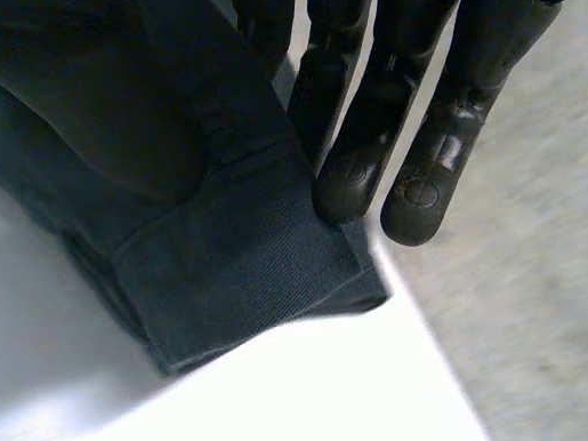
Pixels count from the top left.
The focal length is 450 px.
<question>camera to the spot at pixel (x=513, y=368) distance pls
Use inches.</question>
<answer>about 22.3 inches</answer>
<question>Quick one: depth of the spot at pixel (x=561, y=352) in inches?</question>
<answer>about 21.5 inches</answer>
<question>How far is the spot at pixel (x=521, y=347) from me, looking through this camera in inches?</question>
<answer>about 22.2 inches</answer>
